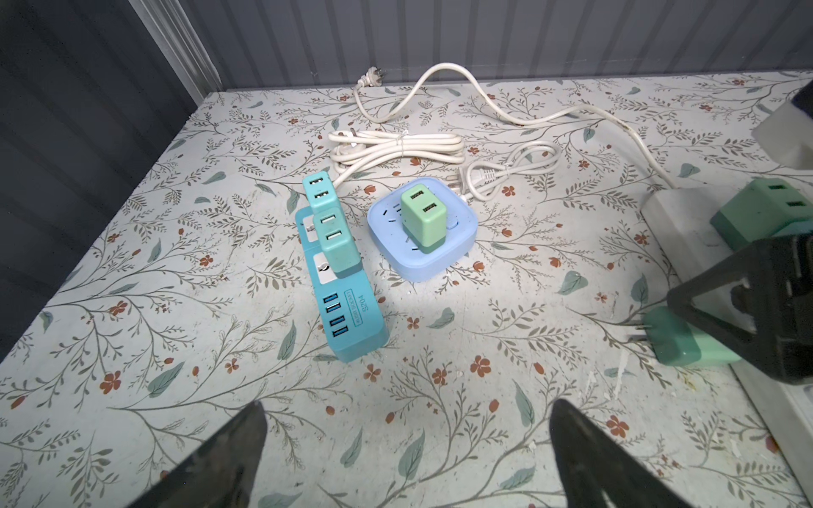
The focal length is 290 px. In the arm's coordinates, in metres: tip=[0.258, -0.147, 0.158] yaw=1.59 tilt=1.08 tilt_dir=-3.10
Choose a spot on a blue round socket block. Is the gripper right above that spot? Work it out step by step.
Blue round socket block: at (416, 265)
Going straight down, the gripper lands at: (416, 447)
Offset right in the picture ~ 0.006 m
Offset up in the picture ~ 0.134 m
Picture right, in the arm's axes = (cos(yaw), sin(yaw)) = (cos(1.59), sin(1.59)) = (-0.019, 1.000)
Picture up, in the arm's axes = (-sin(yaw), cos(yaw)) = (-1.000, -0.019)
Move = offset right * picture right + offset up * picture up = 0.006 * (-0.019, 1.000) + 0.134 * (-1.000, -0.019) = (-0.134, 0.003) m
Goal = tip + move = (0.258, -0.147) + (-0.134, 0.003) = (0.124, -0.144) m
Length of the move = sqrt((-0.134)**2 + 0.003**2) = 0.134 m
Lined up (within 0.02 m)? 0.134 >= 0.02, so no
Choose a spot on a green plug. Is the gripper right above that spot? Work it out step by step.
Green plug: at (421, 207)
Going straight down, the gripper lands at: (416, 447)
Offset right in the picture ~ 0.012 m
Offset up in the picture ~ 0.158 m
Picture right, in the arm's axes = (cos(yaw), sin(yaw)) = (cos(1.59), sin(1.59)) = (-0.019, 1.000)
Picture up, in the arm's axes = (-sin(yaw), cos(yaw)) = (-1.000, -0.019)
Move = offset right * picture right + offset up * picture up = 0.012 * (-0.019, 1.000) + 0.158 * (-1.000, -0.019) = (-0.158, 0.009) m
Goal = tip + move = (0.258, -0.147) + (-0.158, 0.009) = (0.100, -0.138) m
Length of the move = sqrt((-0.158)**2 + 0.009**2) = 0.158 m
Lined up (within 0.02 m)? 0.158 >= 0.02, so no
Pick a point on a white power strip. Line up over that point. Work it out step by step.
White power strip: at (678, 210)
Going straight down, the gripper lands at: (416, 447)
Offset right in the picture ~ 0.264 m
Offset up in the picture ~ 0.177 m
Picture right, in the arm's axes = (cos(yaw), sin(yaw)) = (cos(1.59), sin(1.59)) = (-0.019, 1.000)
Picture up, in the arm's axes = (-sin(yaw), cos(yaw)) = (-1.000, -0.019)
Move = offset right * picture right + offset up * picture up = 0.264 * (-0.019, 1.000) + 0.177 * (-1.000, -0.019) = (-0.182, 0.261) m
Goal = tip + move = (0.258, -0.147) + (-0.182, 0.261) = (0.076, 0.114) m
Length of the move = sqrt((-0.182)**2 + 0.261**2) = 0.318 m
Lined up before moving (within 0.02 m)? 0.318 >= 0.02, so no
